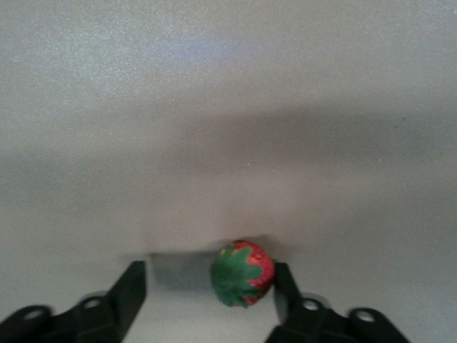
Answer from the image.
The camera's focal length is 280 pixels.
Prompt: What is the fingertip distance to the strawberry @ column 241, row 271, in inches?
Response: 1.5 in

